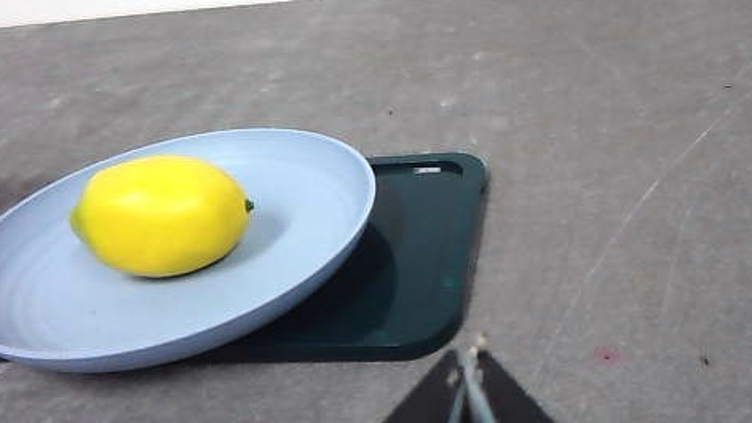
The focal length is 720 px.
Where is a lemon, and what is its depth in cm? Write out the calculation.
Location: (160, 216)
Edge pixels: (160, 155), (160, 278)
Size in pixels = 278 - 155 = 123 px
Real size ≈ 5.8 cm
Distance = focal length * real size / size in pixels = 720 * 5.8 / 123 = 34.0 cm
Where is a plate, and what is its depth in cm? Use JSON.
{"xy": [302, 208], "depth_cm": 38.5}
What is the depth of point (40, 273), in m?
0.360
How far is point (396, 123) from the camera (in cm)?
48.5
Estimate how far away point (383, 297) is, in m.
0.328
